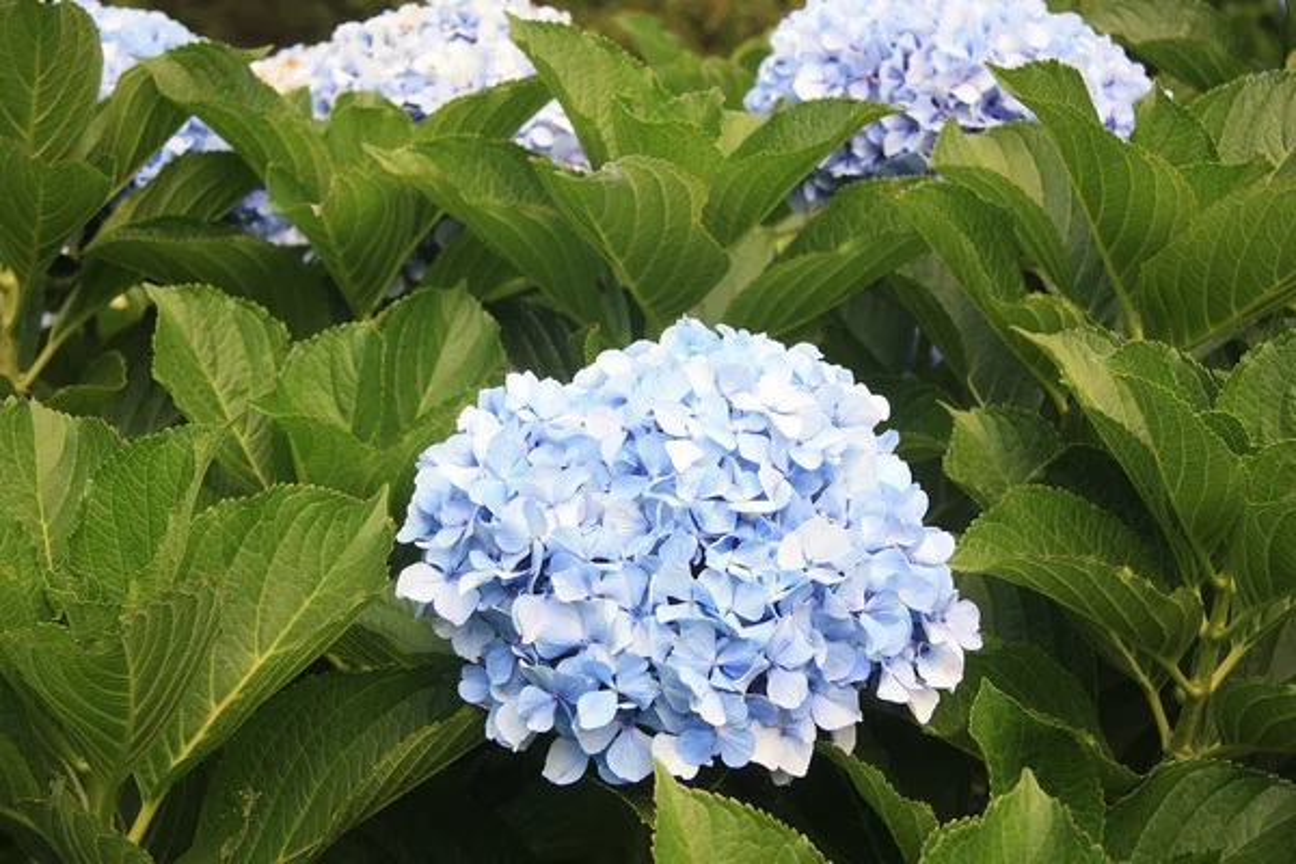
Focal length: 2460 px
[request] How far is the green leaf @ 271,608 from where the picture was taken? (in inches)
[reply] 31.1in
